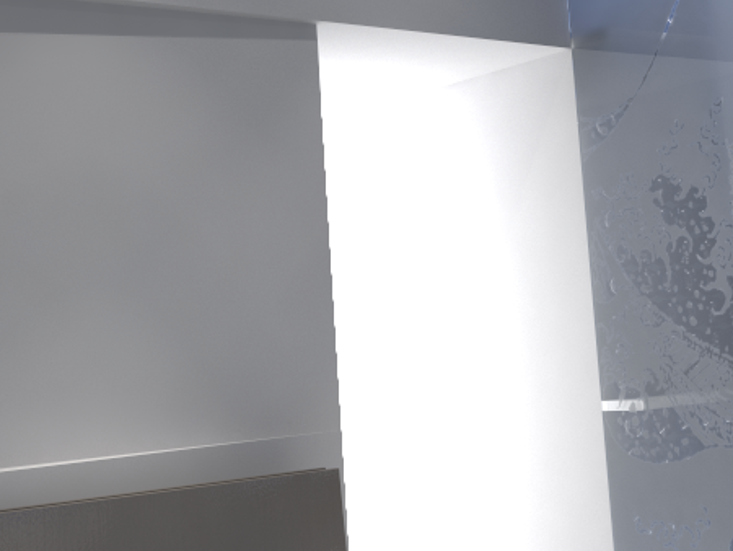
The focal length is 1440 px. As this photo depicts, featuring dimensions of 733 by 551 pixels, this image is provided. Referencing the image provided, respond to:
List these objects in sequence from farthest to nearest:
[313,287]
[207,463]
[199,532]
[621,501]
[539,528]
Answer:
[539,528] → [621,501] → [313,287] → [207,463] → [199,532]

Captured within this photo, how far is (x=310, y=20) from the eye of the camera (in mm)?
3887

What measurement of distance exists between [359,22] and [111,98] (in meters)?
0.78

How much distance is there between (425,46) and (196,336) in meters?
1.24

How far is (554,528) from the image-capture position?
15.2 feet

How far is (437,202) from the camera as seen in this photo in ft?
16.6

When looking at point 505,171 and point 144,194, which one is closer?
point 144,194

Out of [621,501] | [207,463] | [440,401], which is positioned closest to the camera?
[207,463]

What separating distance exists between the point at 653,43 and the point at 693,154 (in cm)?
36

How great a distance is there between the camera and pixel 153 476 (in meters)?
3.48

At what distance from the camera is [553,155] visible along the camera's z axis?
4.57 m

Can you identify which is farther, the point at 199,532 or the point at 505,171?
the point at 505,171

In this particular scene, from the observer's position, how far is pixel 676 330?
13.6ft

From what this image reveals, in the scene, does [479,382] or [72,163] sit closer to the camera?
[72,163]

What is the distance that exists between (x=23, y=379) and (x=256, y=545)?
26.0 inches

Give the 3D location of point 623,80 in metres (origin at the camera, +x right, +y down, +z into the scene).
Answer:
(0.77, -0.58, 4.28)

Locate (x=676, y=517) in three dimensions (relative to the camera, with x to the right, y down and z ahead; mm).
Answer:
(891, 692, 4166)

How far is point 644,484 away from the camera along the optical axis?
14.0 feet

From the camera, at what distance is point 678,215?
162 inches

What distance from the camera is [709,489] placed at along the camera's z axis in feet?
13.3

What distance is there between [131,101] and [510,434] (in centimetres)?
185

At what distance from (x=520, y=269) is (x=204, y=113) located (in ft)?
4.66

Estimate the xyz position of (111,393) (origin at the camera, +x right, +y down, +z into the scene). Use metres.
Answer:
(-0.60, 0.28, 3.51)
